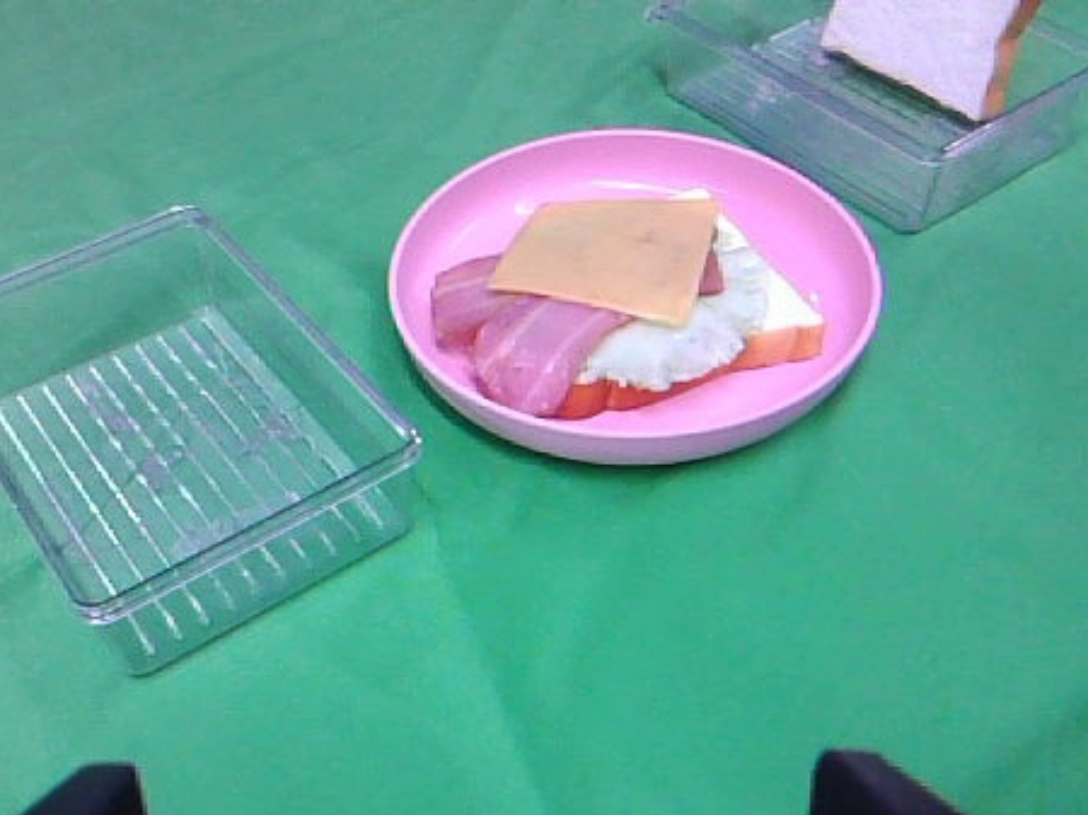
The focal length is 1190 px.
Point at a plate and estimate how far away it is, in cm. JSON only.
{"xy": [796, 223], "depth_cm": 55.3}
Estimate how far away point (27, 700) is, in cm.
42.4
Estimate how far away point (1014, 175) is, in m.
0.59
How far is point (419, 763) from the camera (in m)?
0.40
